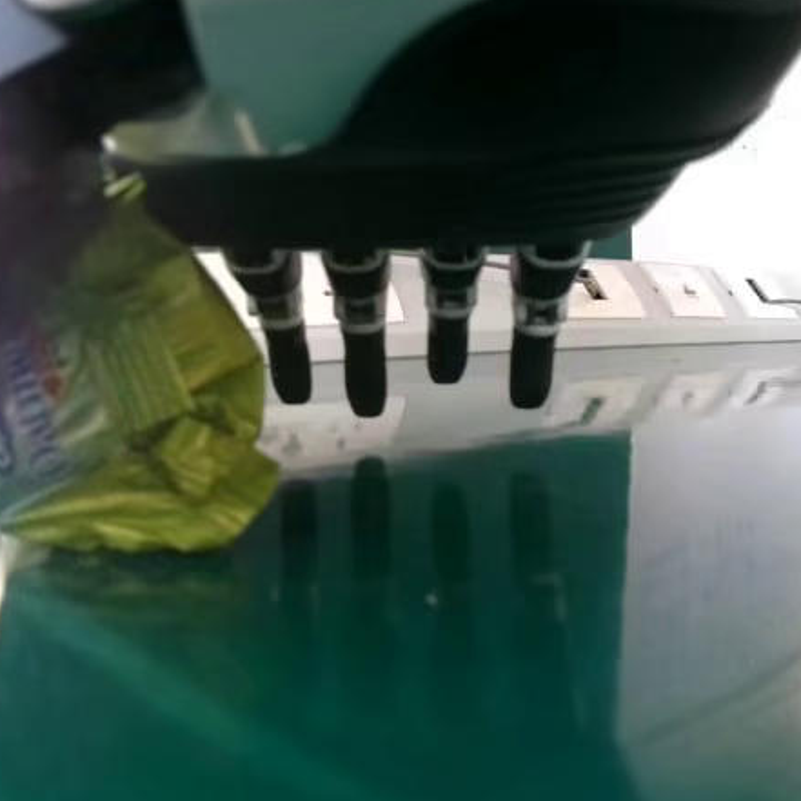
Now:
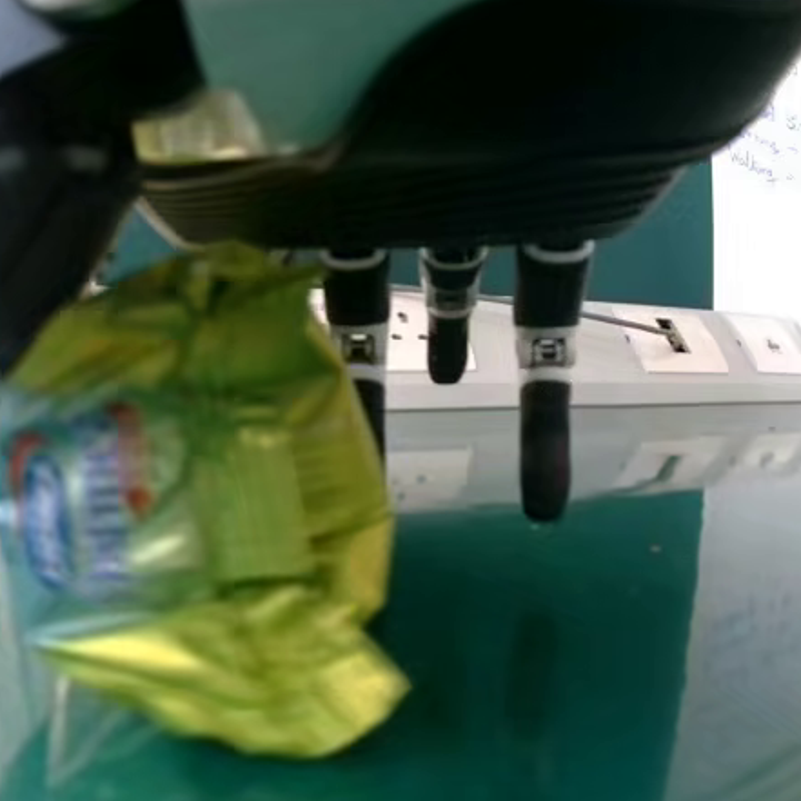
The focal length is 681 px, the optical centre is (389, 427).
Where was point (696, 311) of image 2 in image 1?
[615, 261]
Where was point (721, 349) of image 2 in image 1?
[639, 296]
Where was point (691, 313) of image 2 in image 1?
[610, 263]
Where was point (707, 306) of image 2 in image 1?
[626, 256]
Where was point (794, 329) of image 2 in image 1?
[711, 276]
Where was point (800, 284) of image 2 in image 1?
[717, 234]
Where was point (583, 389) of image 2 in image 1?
[507, 336]
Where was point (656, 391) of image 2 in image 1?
[576, 336]
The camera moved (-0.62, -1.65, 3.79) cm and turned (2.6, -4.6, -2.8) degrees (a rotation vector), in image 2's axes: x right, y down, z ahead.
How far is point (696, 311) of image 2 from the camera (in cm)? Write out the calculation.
Match in image 1: (615, 261)
Lens distortion: too large to triangulate
Depth ≈ 67.4 cm
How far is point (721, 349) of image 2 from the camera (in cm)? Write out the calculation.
Match in image 1: (639, 296)
Lens distortion: too large to triangulate
Depth ≈ 63.9 cm
